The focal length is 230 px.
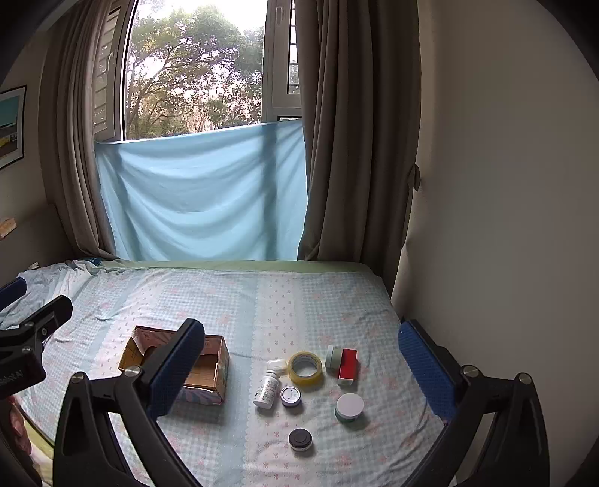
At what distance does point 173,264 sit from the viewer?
101.7 cm

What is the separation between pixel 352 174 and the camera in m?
0.875

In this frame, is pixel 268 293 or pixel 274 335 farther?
pixel 268 293

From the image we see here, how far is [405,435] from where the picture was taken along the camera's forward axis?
40.8cm

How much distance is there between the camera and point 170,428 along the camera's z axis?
409 millimetres

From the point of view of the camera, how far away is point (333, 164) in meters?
0.827

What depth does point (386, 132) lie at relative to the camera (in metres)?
0.782

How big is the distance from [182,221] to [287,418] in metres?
1.116

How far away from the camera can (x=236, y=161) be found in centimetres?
102.6

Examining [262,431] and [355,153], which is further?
[355,153]

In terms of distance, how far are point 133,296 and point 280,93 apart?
1.140 m

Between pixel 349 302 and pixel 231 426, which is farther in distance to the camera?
pixel 349 302

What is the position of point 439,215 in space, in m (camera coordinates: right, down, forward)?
(0.521, -0.153, 0.737)

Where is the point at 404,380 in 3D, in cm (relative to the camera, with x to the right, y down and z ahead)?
(30.8, 36.3, 55.9)

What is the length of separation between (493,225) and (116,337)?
1.305 metres

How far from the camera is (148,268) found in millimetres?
979

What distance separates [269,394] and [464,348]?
2.025 ft
